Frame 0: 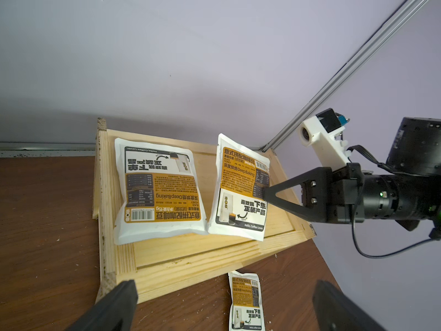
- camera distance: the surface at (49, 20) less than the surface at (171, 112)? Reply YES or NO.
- YES.
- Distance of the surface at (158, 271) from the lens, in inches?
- 6.8 inches.
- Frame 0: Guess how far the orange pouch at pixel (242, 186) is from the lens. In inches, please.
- 9.7 inches.
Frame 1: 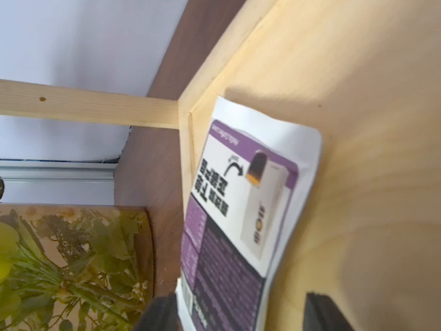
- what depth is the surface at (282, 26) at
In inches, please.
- 5.3 inches.
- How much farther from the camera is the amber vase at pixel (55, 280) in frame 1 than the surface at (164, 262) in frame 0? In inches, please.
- 5.8 inches.
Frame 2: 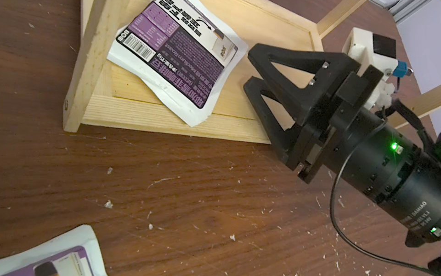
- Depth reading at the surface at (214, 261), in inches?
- 10.3 inches.
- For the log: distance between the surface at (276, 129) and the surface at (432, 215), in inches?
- 5.4 inches.
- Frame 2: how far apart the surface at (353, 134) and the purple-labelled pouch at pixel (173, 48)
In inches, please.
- 6.3 inches.
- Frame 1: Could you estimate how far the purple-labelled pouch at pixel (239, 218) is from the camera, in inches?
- 5.7 inches.
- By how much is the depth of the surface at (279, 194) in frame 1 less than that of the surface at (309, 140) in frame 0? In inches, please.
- 5.8 inches.
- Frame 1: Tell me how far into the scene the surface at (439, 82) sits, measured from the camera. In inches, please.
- 3.2 inches.
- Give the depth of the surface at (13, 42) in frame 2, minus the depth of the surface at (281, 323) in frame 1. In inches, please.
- 4.3 inches.
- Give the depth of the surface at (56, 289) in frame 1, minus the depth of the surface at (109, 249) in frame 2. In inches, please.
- 3.9 inches.
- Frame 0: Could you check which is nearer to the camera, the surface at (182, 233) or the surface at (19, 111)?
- The surface at (182, 233).
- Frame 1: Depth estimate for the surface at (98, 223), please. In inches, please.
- 14.7 inches.
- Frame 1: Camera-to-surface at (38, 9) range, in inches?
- 14.1 inches.
